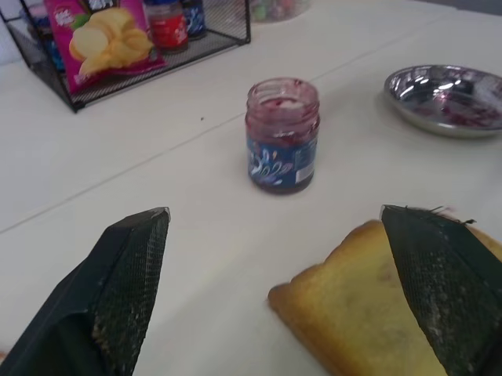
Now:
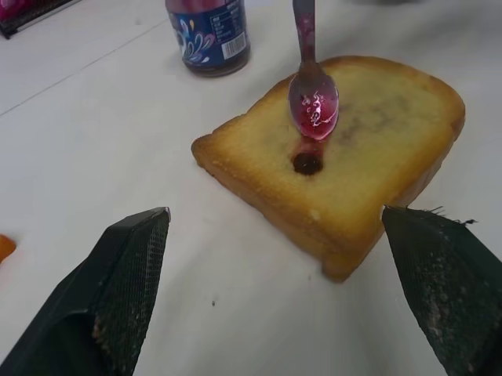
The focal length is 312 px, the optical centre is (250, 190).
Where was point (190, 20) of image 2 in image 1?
[274, 151]
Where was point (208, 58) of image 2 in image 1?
[281, 180]
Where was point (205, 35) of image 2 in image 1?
[284, 163]
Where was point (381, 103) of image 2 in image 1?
hidden
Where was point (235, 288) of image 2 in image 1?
out of view
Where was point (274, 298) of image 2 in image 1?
out of view
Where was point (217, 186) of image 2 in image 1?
[289, 337]
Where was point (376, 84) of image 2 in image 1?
hidden
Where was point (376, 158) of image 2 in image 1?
hidden
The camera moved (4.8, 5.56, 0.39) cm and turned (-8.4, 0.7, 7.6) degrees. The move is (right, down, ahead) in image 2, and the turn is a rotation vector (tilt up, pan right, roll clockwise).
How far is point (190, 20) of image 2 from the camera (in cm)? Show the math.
In image 1: (274, 151)
Lens distortion: small
With the camera's turn undone = (274, 151) rotated by (8.4, -0.7, -7.6) degrees = (262, 101)
Disparity in y = 101 - 20 = 81 px
Pixels from centre = 101 - 190 = -89 px
Depth = (focal length * move down - pixels from centre * move ahead) / disparity = (312 * 5.56 - (-89) * 0.39) / 81 = (1734.72 - (-34.71)) / 81 = 1769.43 / 81 = 21.8 cm
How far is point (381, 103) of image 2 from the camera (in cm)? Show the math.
In image 1: hidden, so can't triangulate
Depth: about 17.3 cm
